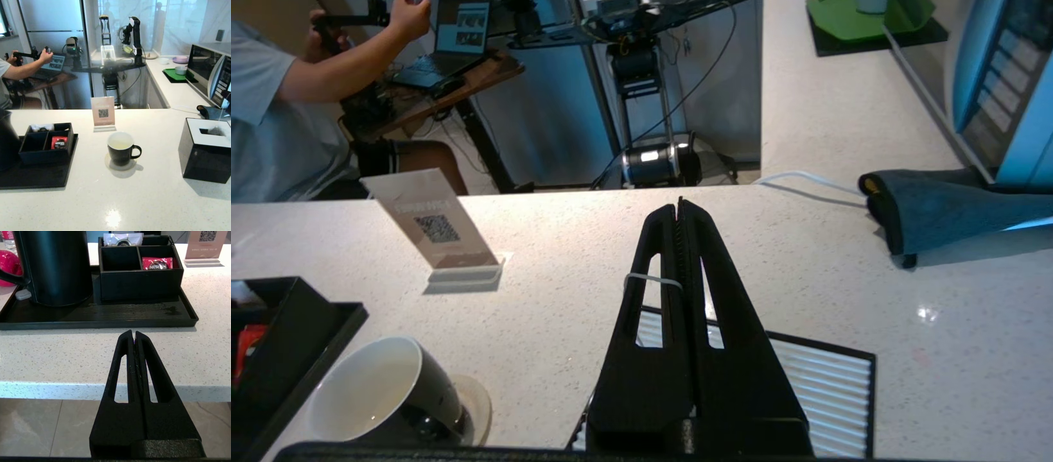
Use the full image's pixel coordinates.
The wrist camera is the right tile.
(1) From this vantage point, how far off is the black cup at (381, 391)? I need it in centimeters. Tell me briefly.
Solution: Roughly 35.6 cm.
(2) How far from the black cup at (381, 391) is pixel (423, 67)? I need it in centimeters. Tell me briefly.
Solution: Around 132.4 cm.
(3) How far back from the lens is pixel (467, 435)? I need it in centimeters. Tell me briefly.
Solution: It's 37.5 cm away.
(4) So how far away from us is pixel (804, 226) in this picture? I need it in centimeters. Tell me briefly.
Solution: It's 47.5 cm away.
(5) Which of these two is further from the camera: pixel (813, 207), pixel (669, 162)? Tell me briefly.
Solution: Looks like pixel (669, 162).
(6) Which is the far one, pixel (423, 67) or pixel (378, 119)? Tell me briefly.
Solution: Probably pixel (423, 67).
(7) Please give distance of pixel (467, 435) from pixel (378, 119). I need it in centimeters. Tell me briefly.
Solution: Close to 110.7 cm.
